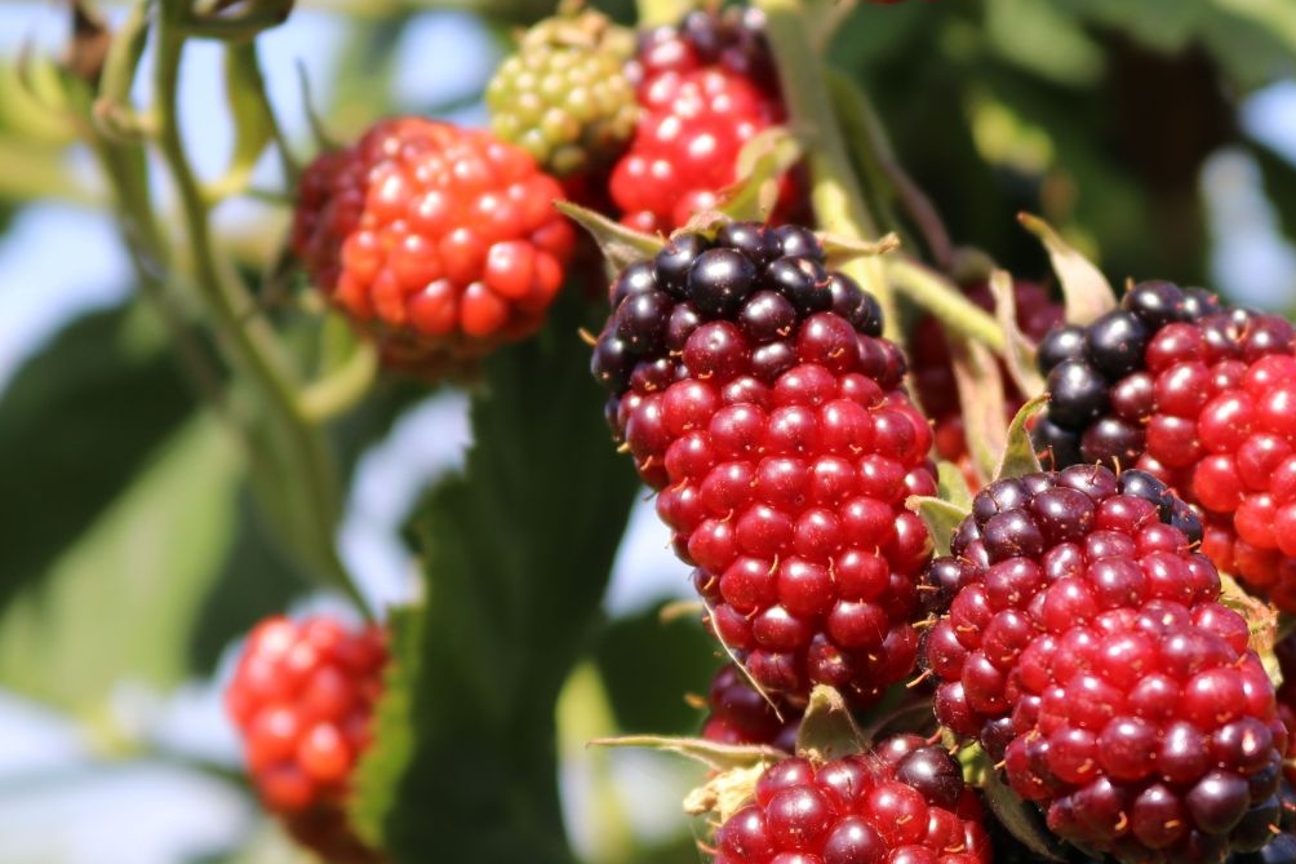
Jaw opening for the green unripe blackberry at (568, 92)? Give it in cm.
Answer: 1.2
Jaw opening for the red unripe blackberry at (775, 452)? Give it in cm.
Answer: 1.6
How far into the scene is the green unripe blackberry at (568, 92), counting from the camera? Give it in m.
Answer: 0.198
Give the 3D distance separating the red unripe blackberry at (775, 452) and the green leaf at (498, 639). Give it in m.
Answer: 0.074
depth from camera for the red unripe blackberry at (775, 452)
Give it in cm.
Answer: 17.1
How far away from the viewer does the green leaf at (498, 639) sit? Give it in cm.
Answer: 23.8
